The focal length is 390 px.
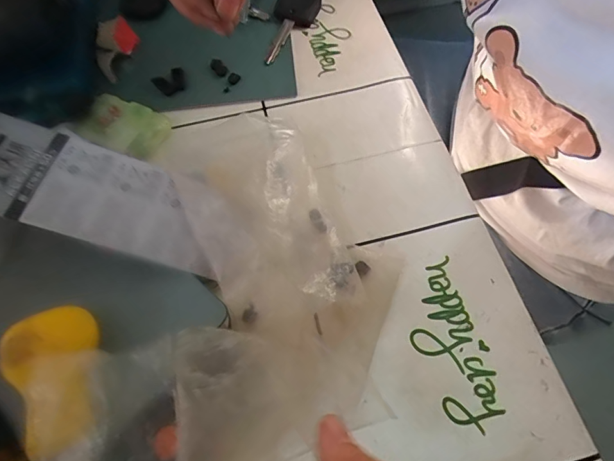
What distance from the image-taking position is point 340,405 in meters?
0.18

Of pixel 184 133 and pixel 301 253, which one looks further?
pixel 184 133

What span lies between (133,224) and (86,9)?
0.20 meters

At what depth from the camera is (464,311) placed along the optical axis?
19.6 cm

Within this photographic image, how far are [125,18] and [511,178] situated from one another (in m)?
0.35

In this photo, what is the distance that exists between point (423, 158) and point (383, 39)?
109 mm

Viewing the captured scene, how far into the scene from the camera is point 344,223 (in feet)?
0.72

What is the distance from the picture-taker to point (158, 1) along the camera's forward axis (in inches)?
11.81

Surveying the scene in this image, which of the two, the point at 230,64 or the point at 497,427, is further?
the point at 230,64

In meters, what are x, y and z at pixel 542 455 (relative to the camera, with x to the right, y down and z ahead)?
(0.101, 0.096, 0.168)

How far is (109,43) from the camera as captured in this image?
0.919 feet

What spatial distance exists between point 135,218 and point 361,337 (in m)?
0.13

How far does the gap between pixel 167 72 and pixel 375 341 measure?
0.23 meters

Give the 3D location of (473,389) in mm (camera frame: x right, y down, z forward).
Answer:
(77, 73, 181)

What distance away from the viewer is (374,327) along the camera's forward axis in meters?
0.20

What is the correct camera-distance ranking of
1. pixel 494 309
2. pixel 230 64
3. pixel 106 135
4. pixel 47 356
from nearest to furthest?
1. pixel 47 356
2. pixel 494 309
3. pixel 106 135
4. pixel 230 64

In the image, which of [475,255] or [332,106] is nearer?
[475,255]

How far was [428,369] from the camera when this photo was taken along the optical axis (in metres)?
0.19

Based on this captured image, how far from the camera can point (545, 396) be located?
0.18m

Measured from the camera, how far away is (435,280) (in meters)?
0.20

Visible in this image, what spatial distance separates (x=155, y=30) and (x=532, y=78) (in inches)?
10.50

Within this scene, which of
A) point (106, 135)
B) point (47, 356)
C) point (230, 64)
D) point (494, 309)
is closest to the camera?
point (47, 356)

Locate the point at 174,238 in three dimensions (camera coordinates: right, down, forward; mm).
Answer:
(-68, 4, 203)
